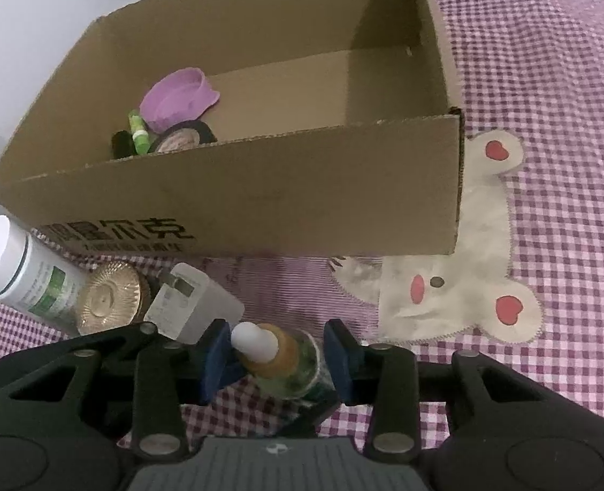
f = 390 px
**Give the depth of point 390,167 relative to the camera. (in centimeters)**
About 15.9 cm

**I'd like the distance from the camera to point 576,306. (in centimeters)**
About 18.6 cm

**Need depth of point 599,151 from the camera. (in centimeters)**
About 22.1 cm

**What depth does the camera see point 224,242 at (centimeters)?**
About 25.0 cm

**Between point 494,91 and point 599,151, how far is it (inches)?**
About 3.8 in

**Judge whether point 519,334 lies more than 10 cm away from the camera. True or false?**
True

